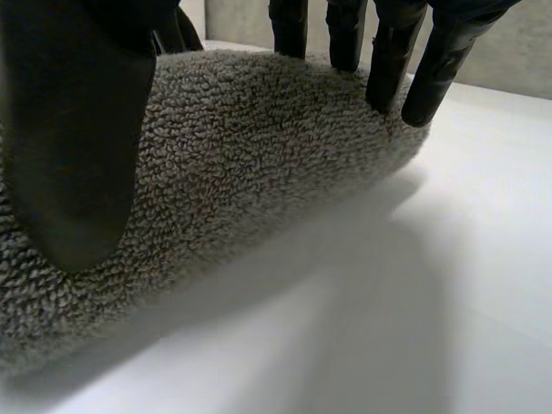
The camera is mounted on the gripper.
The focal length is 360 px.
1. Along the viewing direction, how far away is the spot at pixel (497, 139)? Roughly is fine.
41 centimetres
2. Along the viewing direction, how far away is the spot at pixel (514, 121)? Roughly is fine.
45 centimetres
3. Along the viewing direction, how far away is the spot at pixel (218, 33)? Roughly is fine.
88 centimetres
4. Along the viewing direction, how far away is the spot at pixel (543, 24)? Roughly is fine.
51 centimetres
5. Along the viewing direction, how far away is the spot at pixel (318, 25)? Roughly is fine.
71 centimetres
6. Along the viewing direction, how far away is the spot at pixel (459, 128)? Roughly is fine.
44 centimetres
